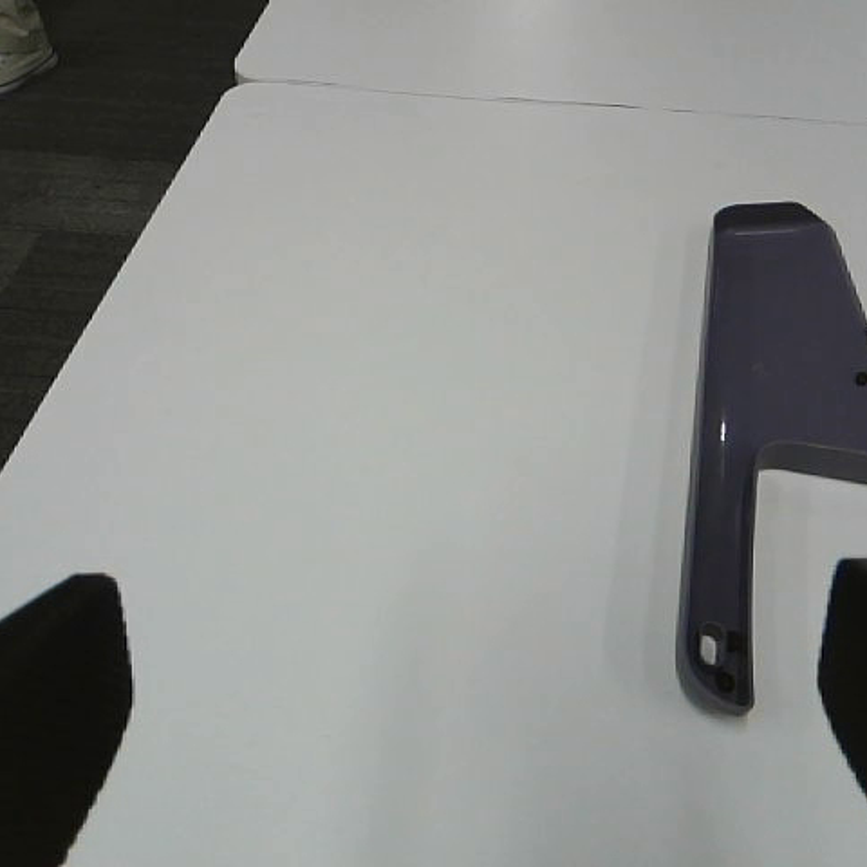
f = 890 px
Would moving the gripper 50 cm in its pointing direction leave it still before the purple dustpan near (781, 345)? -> No.
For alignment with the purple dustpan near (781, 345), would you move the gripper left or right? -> right
